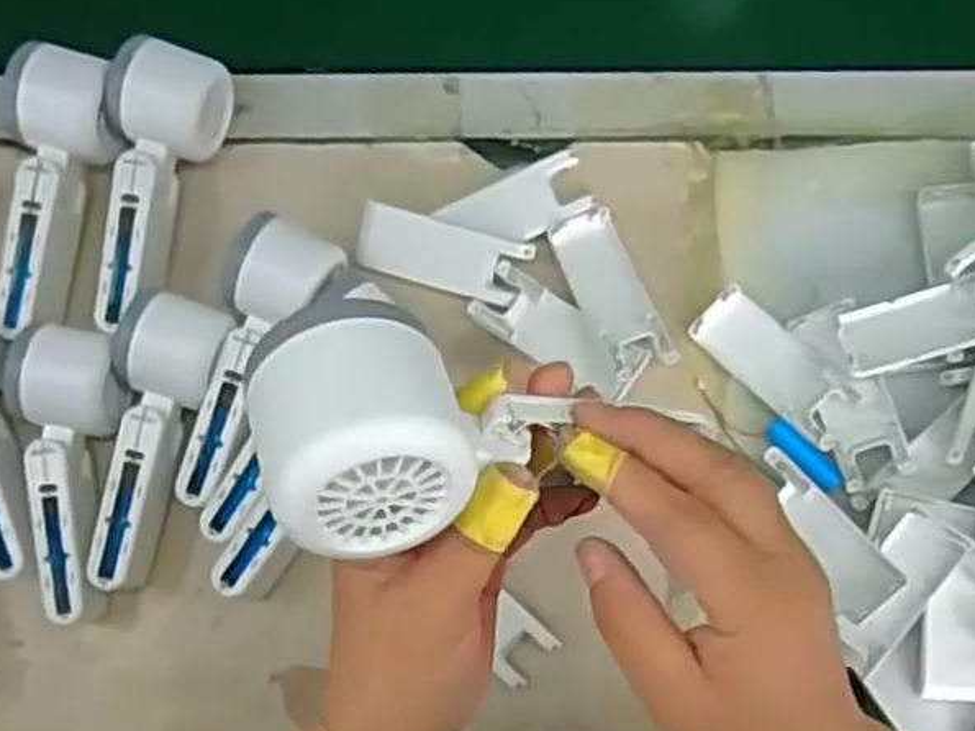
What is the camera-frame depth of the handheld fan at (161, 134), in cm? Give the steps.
Edge pixels: (133, 37), (116, 327)
Physical size parallel to the image plane ~ 16.8 cm
Size in pixels = sqrt((133 - 116)**2 + (327 - 37)**2) = 290 px
Focal length ~ 1060 px
Distance from the camera = focal length * physical size / size in pixels = 1060 * 16.8 / 290 = 61.4 cm
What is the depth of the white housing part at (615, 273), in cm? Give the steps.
Edge pixels: (582, 202), (662, 361)
Physical size parallel to the image plane ~ 10.5 cm
Size in pixels = sqrt((662 - 582)**2 + (361 - 202)**2) = 178 px
Distance from the camera = focal length * physical size / size in pixels = 1060 * 10.5 / 178 = 62.5 cm
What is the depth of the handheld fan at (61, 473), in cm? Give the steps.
Edge pixels: (44, 323), (95, 608)
Physical size parallel to the image plane ~ 16.5 cm
Size in pixels = sqrt((95 - 44)**2 + (608 - 323)**2) = 290 px
Distance from the camera = focal length * physical size / size in pixels = 1060 * 16.5 / 290 = 60.3 cm
